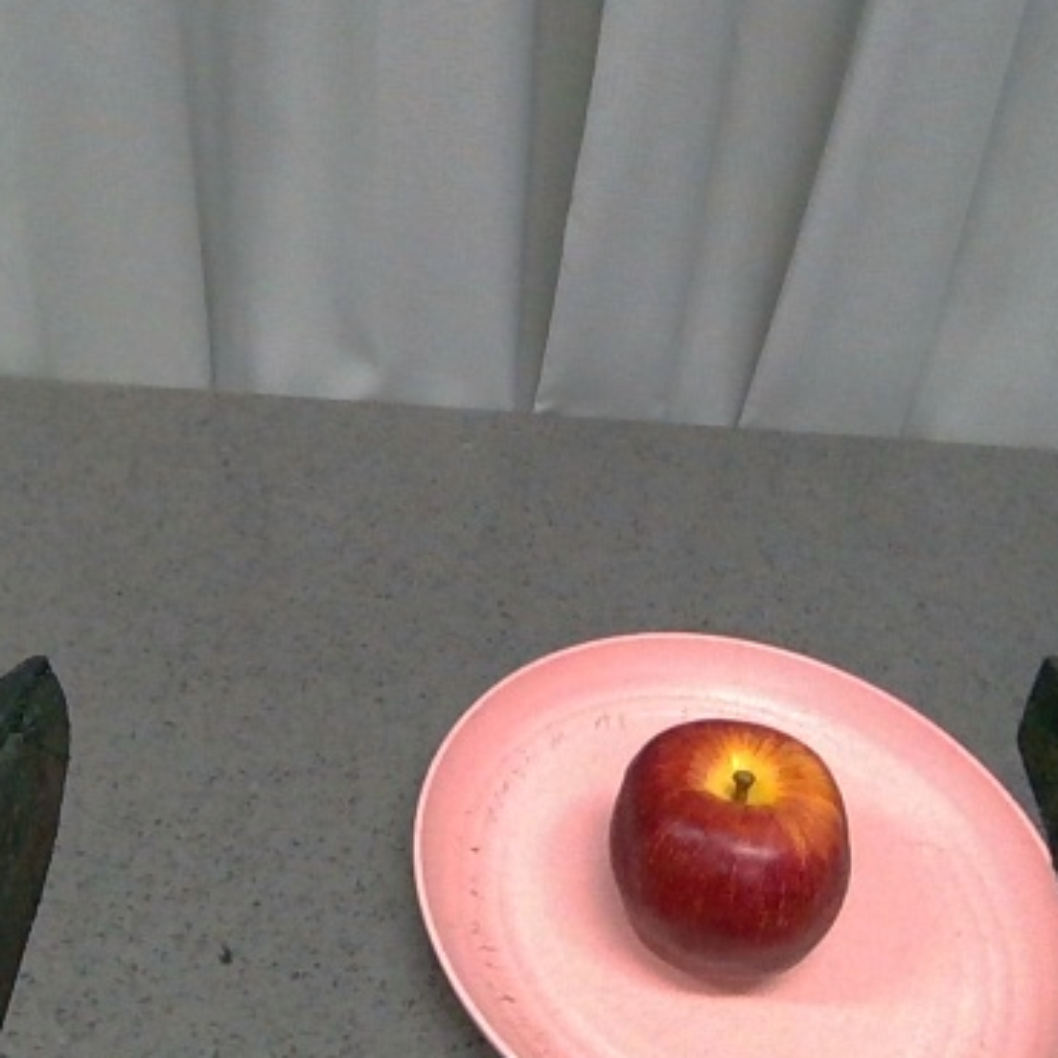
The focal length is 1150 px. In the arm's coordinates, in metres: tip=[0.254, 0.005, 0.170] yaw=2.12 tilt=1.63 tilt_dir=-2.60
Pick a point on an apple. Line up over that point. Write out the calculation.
Apple: at (731, 852)
Spot straight below the gripper: below the picture
Gap right in the picture ~ 0.089 m
Gap up in the picture ~ 0.179 m
Picture right, in the arm's axes = (cos(yaw), sin(yaw)) = (cos(2.12), sin(2.12)) = (-0.522, 0.853)
Picture up, in the arm's axes = (-sin(yaw), cos(yaw)) = (-0.853, -0.522)
Move = gap right * picture right + gap up * picture up = 0.089 * (-0.522, 0.853) + 0.179 * (-0.853, -0.522) = (-0.199, -0.018) m
Target = tip + move = (0.254, 0.005) + (-0.199, -0.018) = (0.055, -0.013) m
Distance to move = sqrt((-0.199)**2 + (-0.018)**2) = 0.200 m
Lined up to begin with (within 0.02 m)? 0.200 >= 0.02, so no
